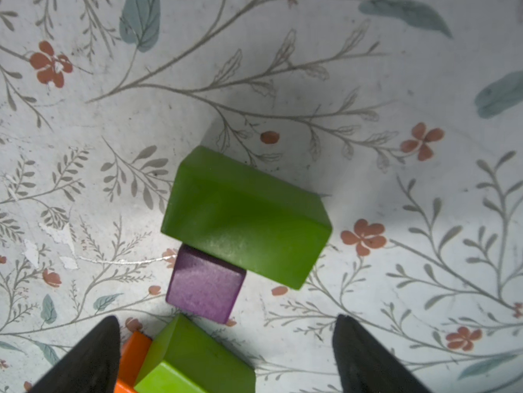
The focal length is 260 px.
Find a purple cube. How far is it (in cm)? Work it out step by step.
Location: (202, 295)
Edge pixels: (172, 273), (236, 299)
Apparent span = sqrt((236 - 172)^2 + (299 - 273)^2) = 69 px
Real span: about 2.9 cm
Depth = focal length * real span / apparent span = 260 * 2.9 / 69 = 10.9 cm
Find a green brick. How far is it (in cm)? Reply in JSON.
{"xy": [245, 217], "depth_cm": 9.7}
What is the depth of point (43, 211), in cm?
14.5
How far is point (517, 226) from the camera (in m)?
0.115
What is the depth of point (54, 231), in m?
0.149
